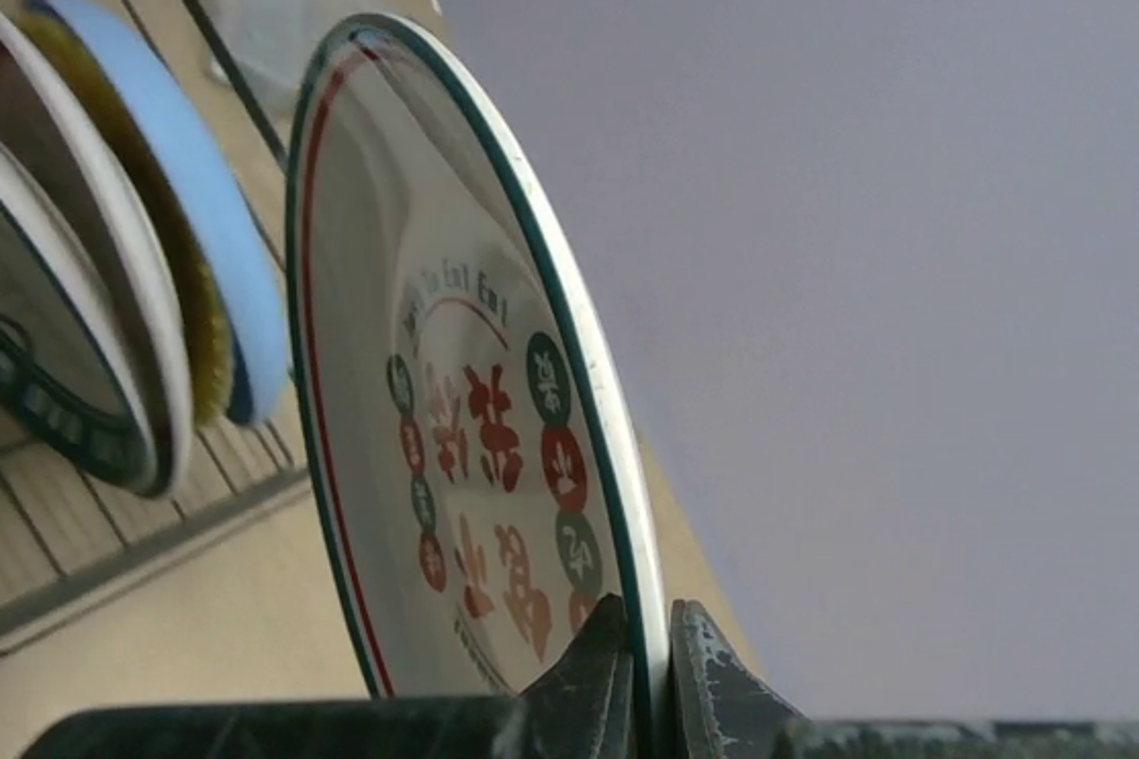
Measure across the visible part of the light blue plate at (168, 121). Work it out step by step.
Actual span ≈ 16.3 cm
Opposite edges: (85, 0), (279, 395)
Span in the image = √((279 − 85)² + (395 − 0)²) = 440 px
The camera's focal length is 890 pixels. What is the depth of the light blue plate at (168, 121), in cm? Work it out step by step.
Distance = focal length × actual span / span in the image = 890 × 16.3 / 440 = 33.0 cm
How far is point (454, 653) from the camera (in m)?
0.20
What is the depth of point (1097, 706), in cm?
72.1
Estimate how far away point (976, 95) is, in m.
0.69
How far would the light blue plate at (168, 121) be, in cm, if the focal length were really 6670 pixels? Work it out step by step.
Distance = focal length × actual span / span in the image = 6670 × 16.3 / 440 = 247.1 cm
